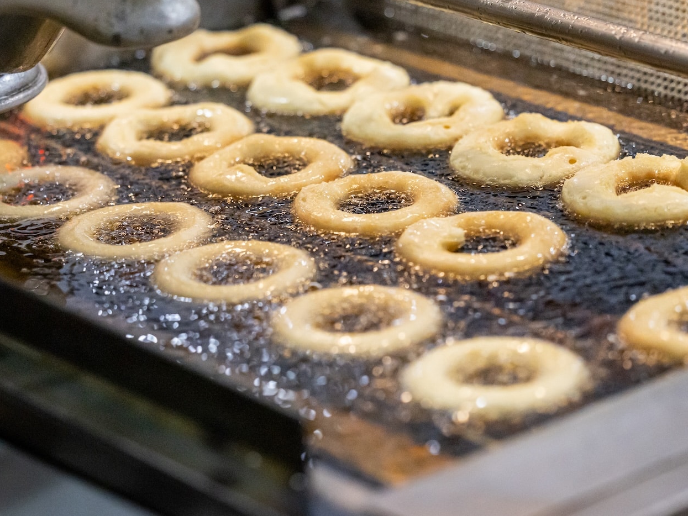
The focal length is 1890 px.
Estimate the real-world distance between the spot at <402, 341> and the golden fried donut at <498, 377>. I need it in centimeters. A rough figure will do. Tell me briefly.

Approximately 5 cm.

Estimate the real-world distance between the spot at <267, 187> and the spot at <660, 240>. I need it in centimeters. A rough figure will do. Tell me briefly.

Approximately 24 cm.

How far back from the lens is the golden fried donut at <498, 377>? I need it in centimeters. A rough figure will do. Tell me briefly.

90 cm or so.

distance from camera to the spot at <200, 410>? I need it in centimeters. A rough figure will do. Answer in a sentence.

It's 80 cm away.

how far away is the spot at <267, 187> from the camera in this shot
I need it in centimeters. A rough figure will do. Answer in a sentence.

I'd say 112 cm.

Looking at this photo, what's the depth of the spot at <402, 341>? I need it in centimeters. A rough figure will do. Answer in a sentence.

The depth is 93 cm.

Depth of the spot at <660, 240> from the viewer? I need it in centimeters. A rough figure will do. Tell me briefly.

103 cm from the camera.

